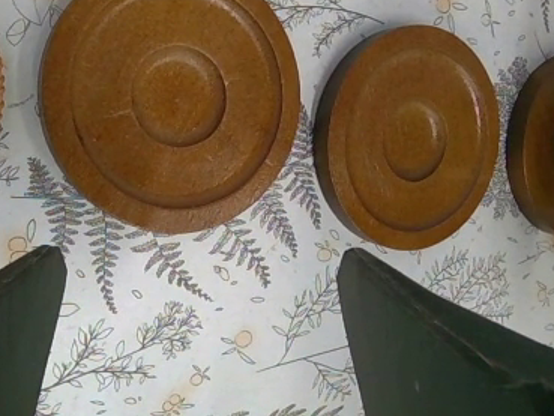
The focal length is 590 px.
The surface at (x=179, y=214) sits 0.231 m from the camera.
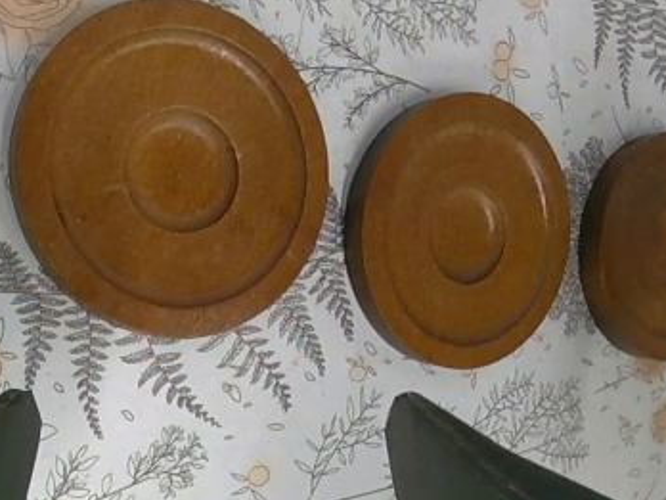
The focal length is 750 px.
The surface at (x=167, y=474) sits 0.247 m from the camera.
